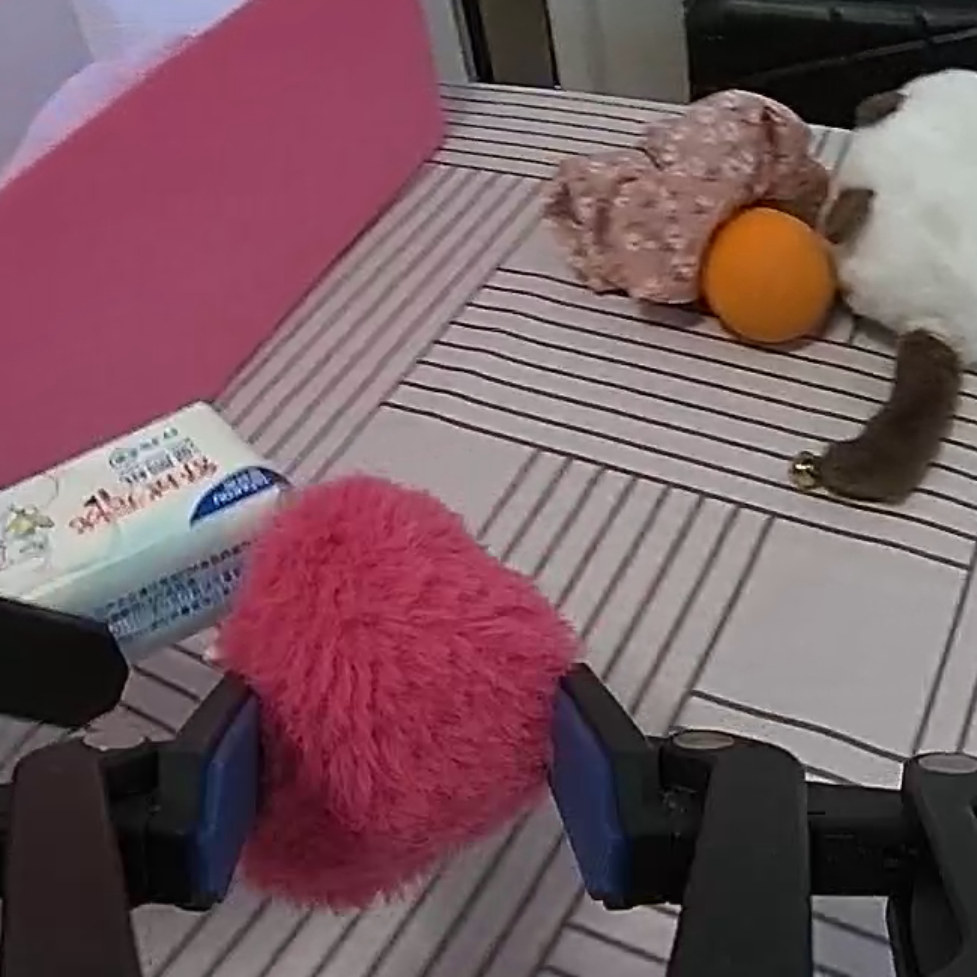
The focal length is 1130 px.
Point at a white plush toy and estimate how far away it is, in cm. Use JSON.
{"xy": [938, 218], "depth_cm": 28.5}
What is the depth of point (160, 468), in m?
0.193
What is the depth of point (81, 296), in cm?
30.3
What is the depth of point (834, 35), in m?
0.821
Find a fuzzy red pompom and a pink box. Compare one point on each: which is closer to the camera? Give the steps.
Fuzzy red pompom: pixel (403, 660), depth ≈ 13.8 cm
Pink box: pixel (20, 232), depth ≈ 27.8 cm
Compare the depths: 13.8 < 27.8
Closer to the camera: fuzzy red pompom
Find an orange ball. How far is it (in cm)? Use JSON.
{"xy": [762, 274], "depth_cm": 31.5}
